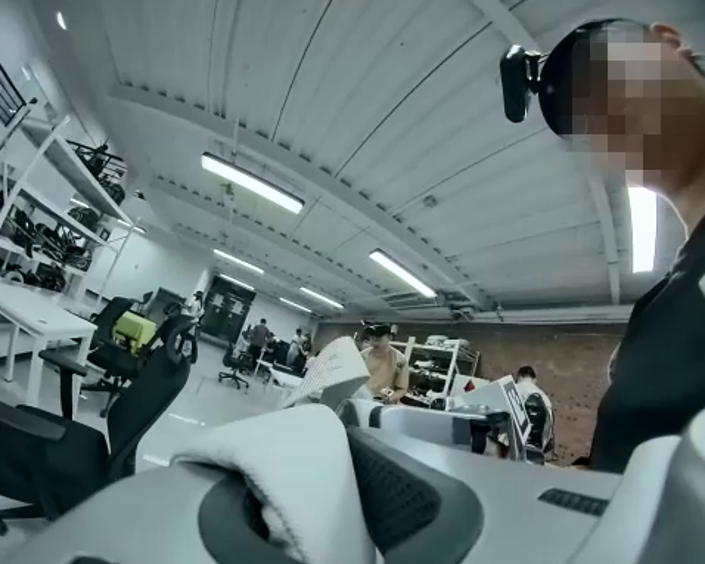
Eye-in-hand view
### If I'm looking through this camera, how far away is the spot at pixel (x=508, y=259)?
2.53 metres

### If I'm looking through this camera, how far away is the spot at pixel (x=472, y=300)?
3.35 metres

### If I'm looking through this camera, how far away is the spot at pixel (x=505, y=164)?
1.56 metres

### If I'm looking through this camera, how far away is the spot at pixel (x=391, y=266)?
2.95 metres

### If I'm looking through this camera, how far away is the spot at pixel (x=424, y=383)?
3.55 metres

